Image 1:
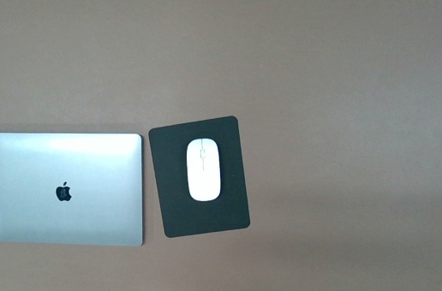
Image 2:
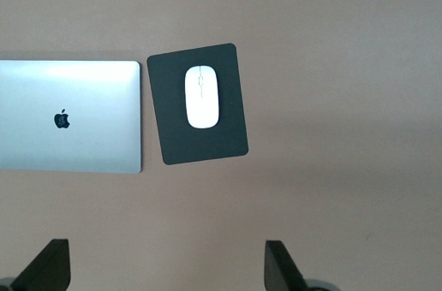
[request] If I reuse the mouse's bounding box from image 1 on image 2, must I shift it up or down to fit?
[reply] up
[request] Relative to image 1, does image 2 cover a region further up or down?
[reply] down
